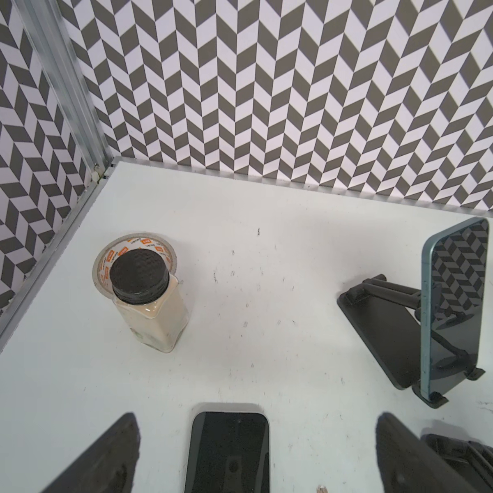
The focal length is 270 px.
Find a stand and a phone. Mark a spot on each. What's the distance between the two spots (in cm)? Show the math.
Stand: at (371, 303), depth ≈ 33.6 cm
Phone: at (228, 445), depth ≈ 24.6 cm
Difference in the image plane ≈ 19.8 cm
Depth difference = 33.6 - 24.6 = 9.0 cm
Distance = √(difference in the image plane² + depth difference²) = √(19.8² + 9.0²) = 21.7 cm
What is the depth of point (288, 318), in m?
0.326
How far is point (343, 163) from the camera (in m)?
0.449
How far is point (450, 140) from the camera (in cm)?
40.2
